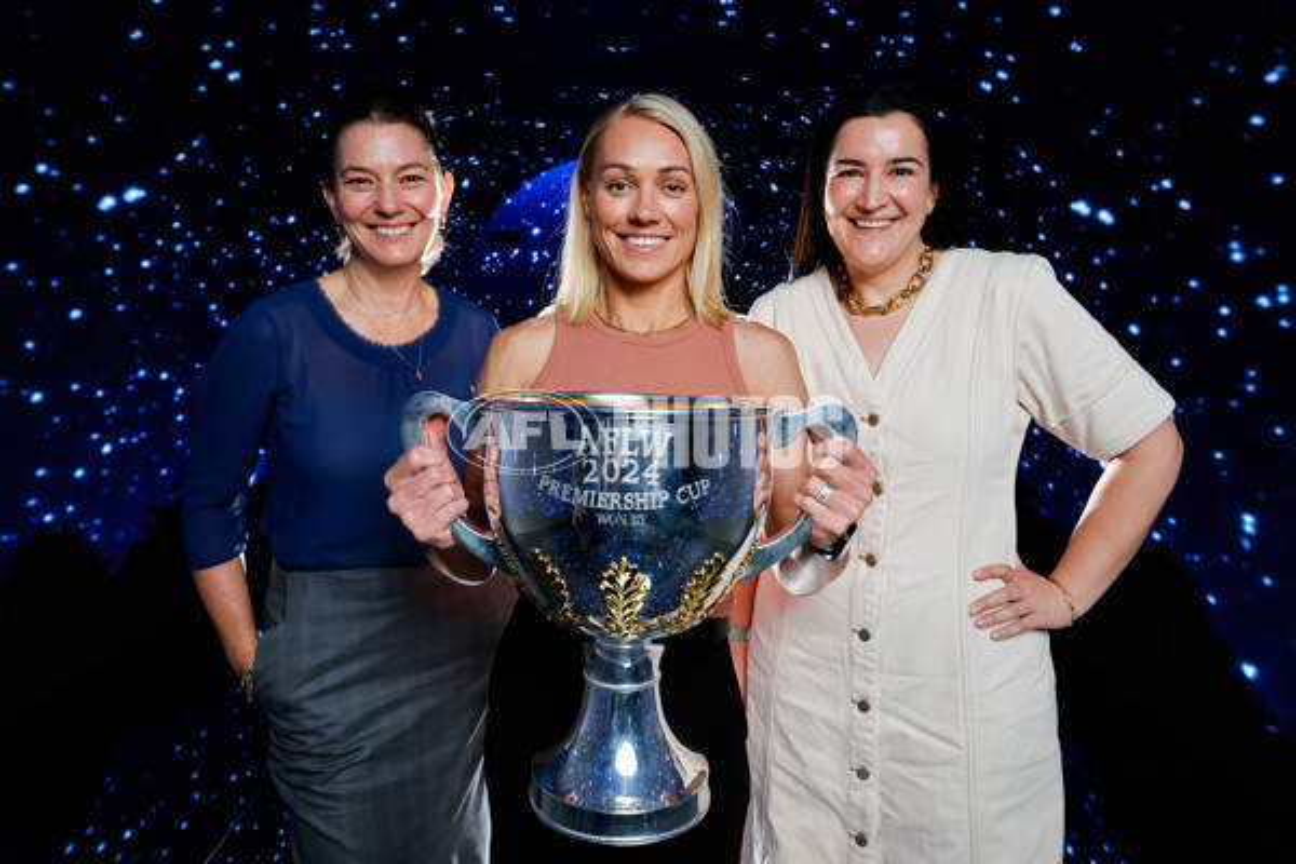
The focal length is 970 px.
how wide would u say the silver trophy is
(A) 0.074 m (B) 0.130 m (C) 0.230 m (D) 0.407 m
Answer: (D) 0.407 m
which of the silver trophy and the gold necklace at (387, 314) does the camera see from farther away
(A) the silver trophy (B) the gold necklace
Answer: (B) the gold necklace
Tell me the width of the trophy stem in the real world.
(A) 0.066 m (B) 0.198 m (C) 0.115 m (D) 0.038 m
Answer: (B) 0.198 m
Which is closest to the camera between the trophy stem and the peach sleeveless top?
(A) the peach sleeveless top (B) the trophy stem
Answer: (B) the trophy stem
